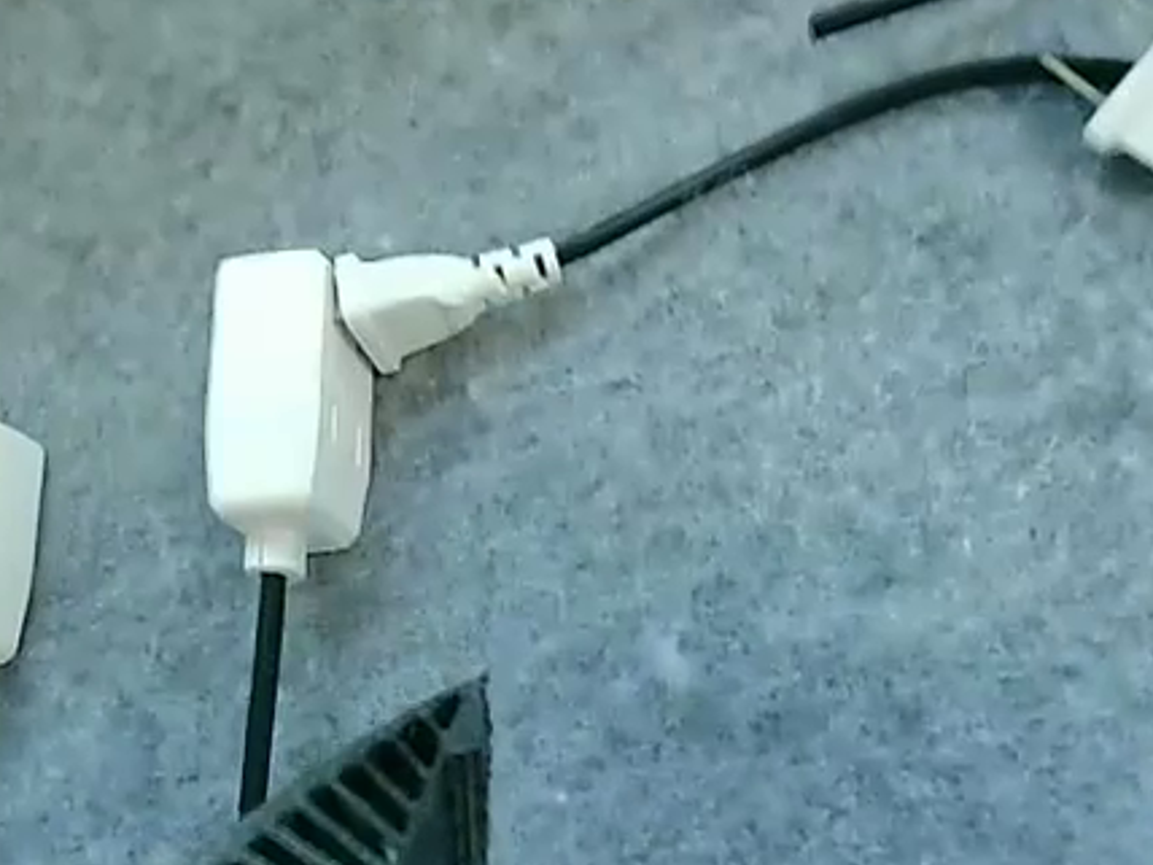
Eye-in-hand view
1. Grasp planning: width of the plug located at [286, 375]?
30 millimetres.
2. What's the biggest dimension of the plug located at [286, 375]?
56 millimetres.
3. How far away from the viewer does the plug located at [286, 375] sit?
203 millimetres.
